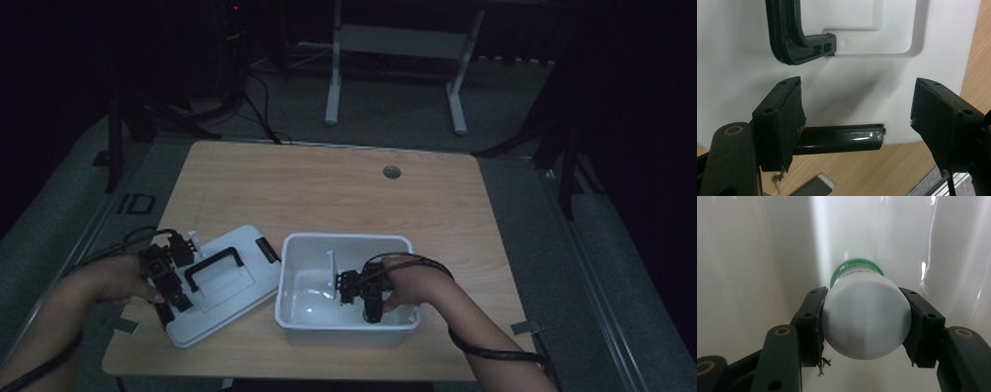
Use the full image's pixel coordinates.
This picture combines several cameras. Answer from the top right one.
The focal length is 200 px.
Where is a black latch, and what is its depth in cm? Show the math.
Location: (839, 138)
Opposite edges: (838, 126), (839, 152)
Size in the image = √((839 − 838)² + (152 − 126)²) = 26 px
Real size ≈ 1.7 cm
Depth = focal length × real size ÷ size in the image = 200 × 1.7 ÷ 26 = 13.1 cm
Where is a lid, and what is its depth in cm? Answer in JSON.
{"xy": [727, 44], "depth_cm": 10.7}
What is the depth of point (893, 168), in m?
0.177
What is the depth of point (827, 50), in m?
0.102
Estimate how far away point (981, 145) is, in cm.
6.7
